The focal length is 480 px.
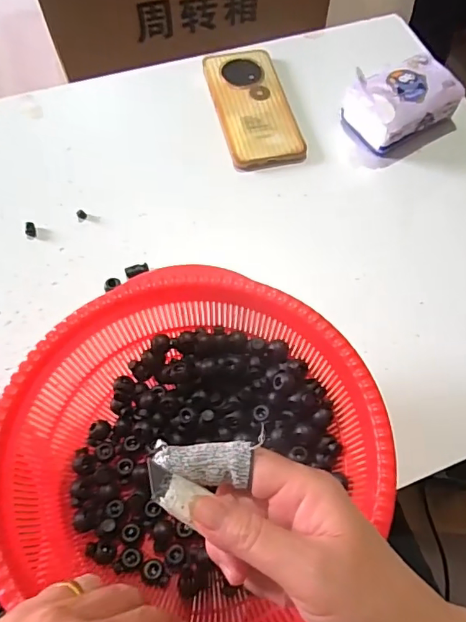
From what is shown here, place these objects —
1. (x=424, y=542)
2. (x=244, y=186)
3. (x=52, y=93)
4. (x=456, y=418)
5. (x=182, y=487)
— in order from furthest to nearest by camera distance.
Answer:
(x=424, y=542)
(x=52, y=93)
(x=244, y=186)
(x=456, y=418)
(x=182, y=487)

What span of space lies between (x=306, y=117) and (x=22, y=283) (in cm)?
32.9

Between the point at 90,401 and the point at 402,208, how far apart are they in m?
0.331

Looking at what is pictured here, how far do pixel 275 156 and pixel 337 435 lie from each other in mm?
296

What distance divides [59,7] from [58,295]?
0.746 metres

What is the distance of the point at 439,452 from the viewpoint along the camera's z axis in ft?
1.321

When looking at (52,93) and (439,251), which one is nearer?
(439,251)

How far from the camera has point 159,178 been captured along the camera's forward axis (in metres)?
0.492

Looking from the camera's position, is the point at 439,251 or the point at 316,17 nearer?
the point at 439,251

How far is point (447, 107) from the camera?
1.642 feet

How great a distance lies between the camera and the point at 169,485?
216mm

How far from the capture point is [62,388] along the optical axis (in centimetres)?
33.4

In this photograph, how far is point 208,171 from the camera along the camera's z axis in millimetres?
496

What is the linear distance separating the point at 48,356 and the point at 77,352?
0.029 meters

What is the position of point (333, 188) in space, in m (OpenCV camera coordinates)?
(0.101, -0.121, 0.485)

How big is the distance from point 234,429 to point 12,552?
149 millimetres

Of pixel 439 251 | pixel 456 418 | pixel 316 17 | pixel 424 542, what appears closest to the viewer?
pixel 456 418

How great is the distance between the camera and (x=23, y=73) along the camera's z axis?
4.551 ft

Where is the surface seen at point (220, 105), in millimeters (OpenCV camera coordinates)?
(-12, -217, 528)

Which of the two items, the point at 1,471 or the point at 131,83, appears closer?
the point at 1,471

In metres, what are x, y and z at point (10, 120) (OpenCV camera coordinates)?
(-0.227, -0.195, 0.526)

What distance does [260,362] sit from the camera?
346 mm

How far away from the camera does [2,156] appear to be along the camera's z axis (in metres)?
0.507
